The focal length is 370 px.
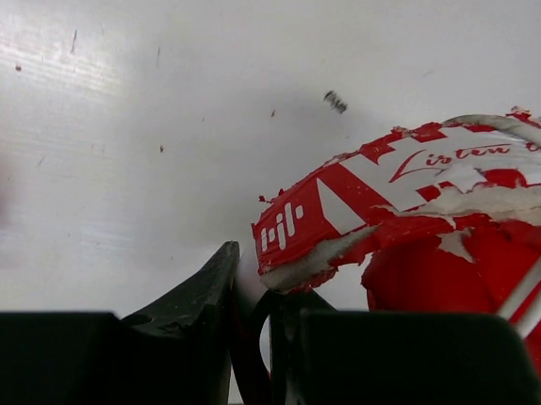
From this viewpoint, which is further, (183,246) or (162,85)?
(183,246)

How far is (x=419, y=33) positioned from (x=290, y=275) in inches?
15.16

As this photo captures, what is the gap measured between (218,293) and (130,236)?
0.288 meters

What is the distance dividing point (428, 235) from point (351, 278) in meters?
0.398

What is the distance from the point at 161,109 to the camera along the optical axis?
0.329 m

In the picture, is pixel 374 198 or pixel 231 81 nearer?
pixel 374 198

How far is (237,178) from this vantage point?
0.370 m

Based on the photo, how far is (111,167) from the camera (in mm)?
331

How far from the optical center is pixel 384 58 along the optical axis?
38.0 centimetres

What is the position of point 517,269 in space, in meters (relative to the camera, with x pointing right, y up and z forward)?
(0.062, -0.017, 0.092)

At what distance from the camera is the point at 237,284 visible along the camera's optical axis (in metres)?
0.108

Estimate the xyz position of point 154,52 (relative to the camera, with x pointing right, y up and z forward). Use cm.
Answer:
(-9.8, 12.6, 31.3)

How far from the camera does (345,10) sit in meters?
0.353

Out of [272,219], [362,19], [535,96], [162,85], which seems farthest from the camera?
[535,96]

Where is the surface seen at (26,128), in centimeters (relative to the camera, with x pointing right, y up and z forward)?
(-19.9, 6.0, 30.0)

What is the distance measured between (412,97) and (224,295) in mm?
375

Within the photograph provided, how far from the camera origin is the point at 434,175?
0.079 metres

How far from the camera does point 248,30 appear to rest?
331 mm

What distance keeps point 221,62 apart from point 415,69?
20.8 centimetres

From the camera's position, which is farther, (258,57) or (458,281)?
(258,57)

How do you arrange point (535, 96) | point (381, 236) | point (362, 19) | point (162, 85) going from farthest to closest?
point (535, 96) > point (362, 19) > point (162, 85) > point (381, 236)

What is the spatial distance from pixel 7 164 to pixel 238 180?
199 mm

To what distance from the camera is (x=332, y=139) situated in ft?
1.282
